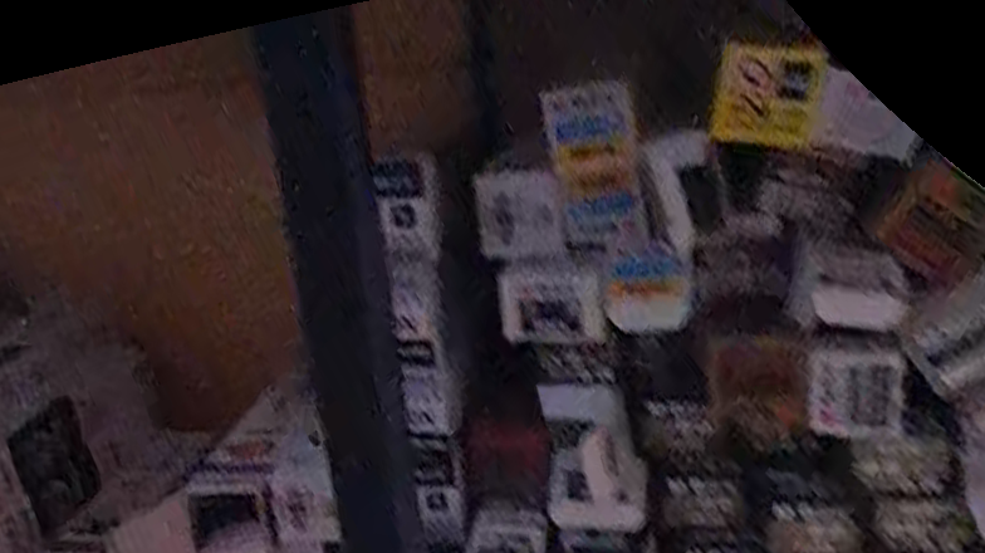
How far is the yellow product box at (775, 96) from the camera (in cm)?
41.7
